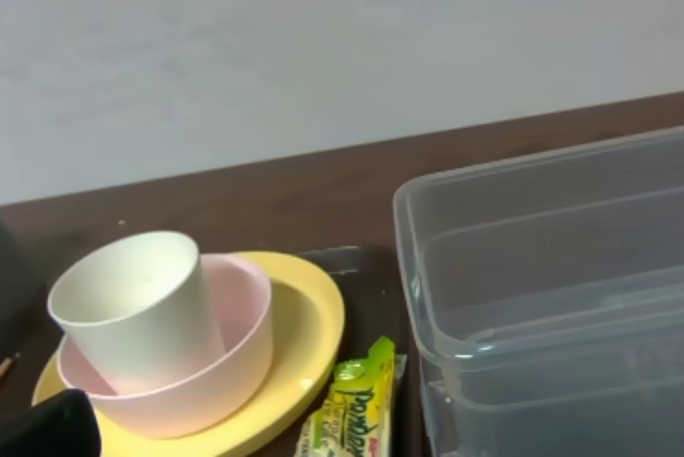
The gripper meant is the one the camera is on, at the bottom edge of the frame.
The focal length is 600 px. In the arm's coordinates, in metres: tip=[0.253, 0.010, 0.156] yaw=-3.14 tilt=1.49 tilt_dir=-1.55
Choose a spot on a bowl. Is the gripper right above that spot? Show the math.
Bowl: at (167, 411)
Where the gripper would land: below the image
Offset right in the image ≈ -0.135 m
Offset up in the image ≈ 0.144 m
Image right, in the arm's axes = (cos(yaw), sin(yaw)) = (cos(-3.14), sin(-3.14)) = (-1.000, -0.002)
Image up, in the arm's axes = (-sin(yaw), cos(yaw)) = (0.002, -1.000)
Move = offset right * image right + offset up * image up = -0.135 * (-1.000, -0.002) + 0.144 * (0.002, -1.000) = (0.135, -0.144) m
Target = tip + move = (0.253, 0.010) + (0.135, -0.144) = (0.388, -0.134) m
Length of the move = sqrt(0.135^2 + (-0.144)^2) = 0.197 m
Lined up (within 0.02 m)? 0.197 >= 0.02, so no
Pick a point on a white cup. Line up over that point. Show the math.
White cup: at (137, 356)
Where the gripper would land: below the image
Offset right in the image ≈ -0.137 m
Offset up in the image ≈ 0.148 m
Image right, in the arm's axes = (cos(yaw), sin(yaw)) = (cos(-3.14), sin(-3.14)) = (-1.000, -0.002)
Image up, in the arm's axes = (-sin(yaw), cos(yaw)) = (0.002, -1.000)
Move = offset right * image right + offset up * image up = -0.137 * (-1.000, -0.002) + 0.148 * (0.002, -1.000) = (0.137, -0.148) m
Target = tip + move = (0.253, 0.010) + (0.137, -0.148) = (0.390, -0.138) m
Length of the move = sqrt(0.137^2 + (-0.148)^2) = 0.202 m
Already lined up (within 0.02 m)? 0.202 >= 0.02, so no
